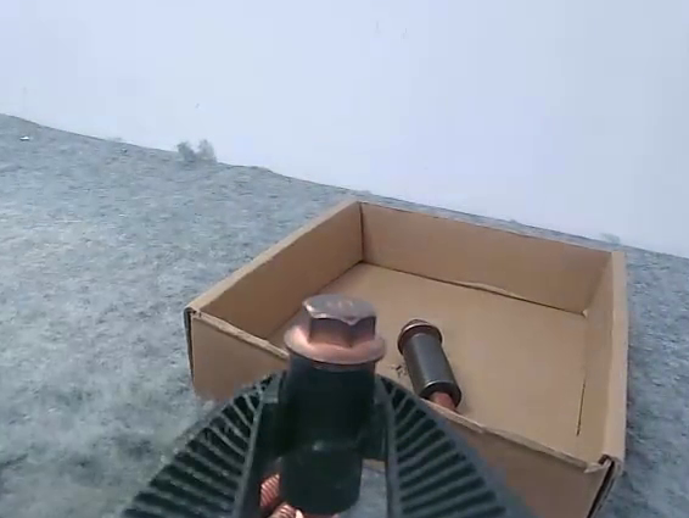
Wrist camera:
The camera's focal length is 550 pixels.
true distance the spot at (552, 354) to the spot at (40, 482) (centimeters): 24.4
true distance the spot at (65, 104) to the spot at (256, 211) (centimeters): 27.7
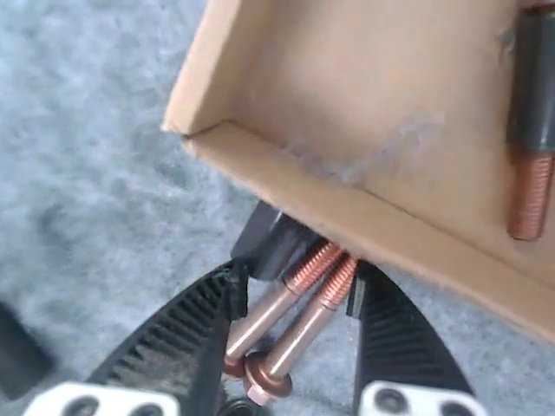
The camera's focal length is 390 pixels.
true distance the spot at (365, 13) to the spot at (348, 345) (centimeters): 11.5
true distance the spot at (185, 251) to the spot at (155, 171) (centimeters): 3.0
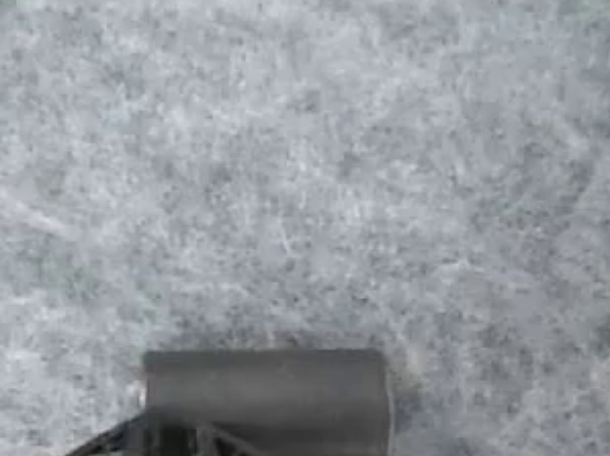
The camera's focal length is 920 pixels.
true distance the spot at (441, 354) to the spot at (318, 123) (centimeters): 4.2
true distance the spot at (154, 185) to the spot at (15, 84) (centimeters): 2.7
